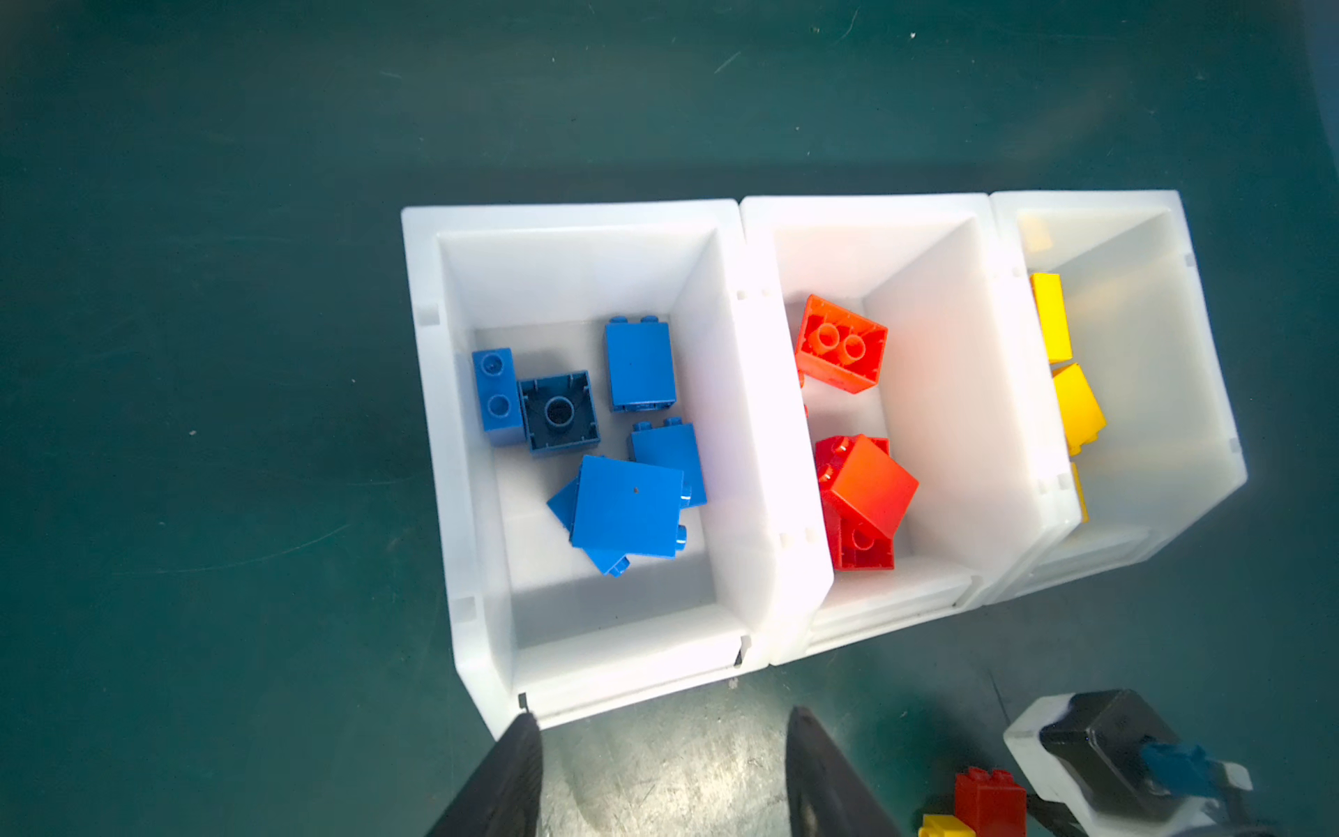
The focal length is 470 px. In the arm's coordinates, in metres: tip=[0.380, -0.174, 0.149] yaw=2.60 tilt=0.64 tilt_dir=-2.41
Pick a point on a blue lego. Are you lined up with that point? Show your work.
Blue lego: pixel (634, 341)
Spot straight below the gripper: (596, 598)
Error right in the image: about 0.016 m
Error up in the image: about 0.116 m
Image right, in the arm's axes = (cos(yaw), sin(yaw)) = (cos(2.60), sin(2.60)) = (-0.857, 0.516)
Image up, in the arm's axes = (-sin(yaw), cos(yaw)) = (-0.516, -0.857)
Move = error right * image right + error up * image up = 0.016 * (-0.857, 0.516) + 0.116 * (-0.516, -0.857) = (-0.074, -0.091) m
New position = tip + move = (0.380, -0.174) + (-0.074, -0.091) = (0.306, -0.265) m
Length of the move = sqrt((-0.074)^2 + (-0.091)^2) = 0.117 m
Lined up (within 0.02 m)? 0.117 >= 0.02, so no
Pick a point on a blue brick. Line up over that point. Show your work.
Blue brick: pixel (667, 446)
Spot straight below the gripper: (596, 598)
Error right in the image: about 0.031 m
Error up in the image: about 0.068 m
Image right, in the arm's axes = (cos(yaw), sin(yaw)) = (cos(2.60), sin(2.60)) = (-0.857, 0.516)
Image up, in the arm's axes = (-sin(yaw), cos(yaw)) = (-0.516, -0.857)
Move = error right * image right + error up * image up = 0.031 * (-0.857, 0.516) + 0.068 * (-0.516, -0.857) = (-0.062, -0.042) m
New position = tip + move = (0.380, -0.174) + (-0.062, -0.042) = (0.318, -0.216) m
Length of the move = sqrt((-0.062)^2 + (-0.042)^2) = 0.075 m
Lined up before the move (within 0.02 m)? 0.075 >= 0.02, so no
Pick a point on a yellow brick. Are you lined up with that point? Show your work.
Yellow brick: pixel (1057, 329)
Spot straight below the gripper: (596, 598)
Error right in the image: about 0.259 m
Error up in the image: about 0.135 m
Image right, in the arm's axes = (cos(yaw), sin(yaw)) = (cos(2.60), sin(2.60)) = (-0.857, 0.516)
Image up, in the arm's axes = (-sin(yaw), cos(yaw)) = (-0.516, -0.857)
Move = error right * image right + error up * image up = 0.259 * (-0.857, 0.516) + 0.135 * (-0.516, -0.857) = (-0.292, 0.018) m
New position = tip + move = (0.380, -0.174) + (-0.292, 0.018) = (0.088, -0.156) m
Length of the move = sqrt((-0.292)^2 + 0.018^2) = 0.293 m
Lined up (within 0.02 m)? 0.293 >= 0.02, so no
